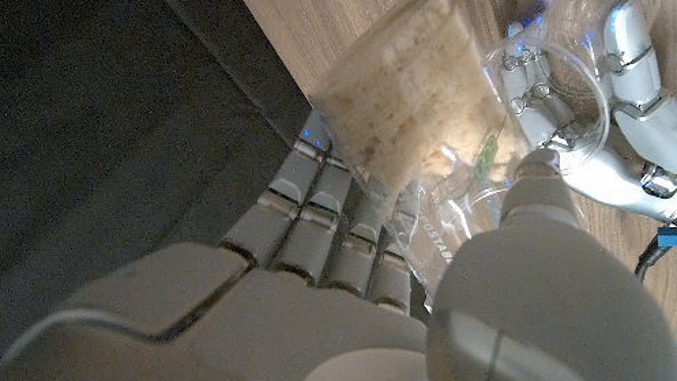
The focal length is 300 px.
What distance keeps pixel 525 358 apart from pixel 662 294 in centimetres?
52.3

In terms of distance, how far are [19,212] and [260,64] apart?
1.057 ft

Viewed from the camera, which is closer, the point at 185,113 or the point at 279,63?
the point at 185,113

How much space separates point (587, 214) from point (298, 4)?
43.9 cm

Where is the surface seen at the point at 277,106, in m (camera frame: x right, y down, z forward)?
(-0.093, -0.121, 0.515)

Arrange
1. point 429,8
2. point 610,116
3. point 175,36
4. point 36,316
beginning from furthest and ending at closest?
point 175,36
point 36,316
point 610,116
point 429,8

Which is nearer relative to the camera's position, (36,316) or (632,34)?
(632,34)

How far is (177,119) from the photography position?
0.43 m

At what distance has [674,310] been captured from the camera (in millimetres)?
349

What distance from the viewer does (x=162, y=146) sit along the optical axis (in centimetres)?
42.3

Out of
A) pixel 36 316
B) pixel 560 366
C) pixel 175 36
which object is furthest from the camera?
pixel 175 36

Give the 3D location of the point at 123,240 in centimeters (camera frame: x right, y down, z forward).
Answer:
(-25.2, 5.7, 39.5)

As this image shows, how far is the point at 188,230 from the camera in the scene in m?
0.43

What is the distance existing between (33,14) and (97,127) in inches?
4.23

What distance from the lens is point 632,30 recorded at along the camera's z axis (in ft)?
0.49

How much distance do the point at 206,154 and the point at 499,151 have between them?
0.42 m

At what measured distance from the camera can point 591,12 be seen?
0.18m

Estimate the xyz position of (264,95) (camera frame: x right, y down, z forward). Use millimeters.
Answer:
(-109, -133, 503)

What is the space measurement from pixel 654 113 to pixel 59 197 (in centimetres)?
52.9

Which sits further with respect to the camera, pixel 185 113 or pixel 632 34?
pixel 185 113

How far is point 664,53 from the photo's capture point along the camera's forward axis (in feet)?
0.70

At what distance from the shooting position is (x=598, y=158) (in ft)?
0.67

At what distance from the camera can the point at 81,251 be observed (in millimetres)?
374
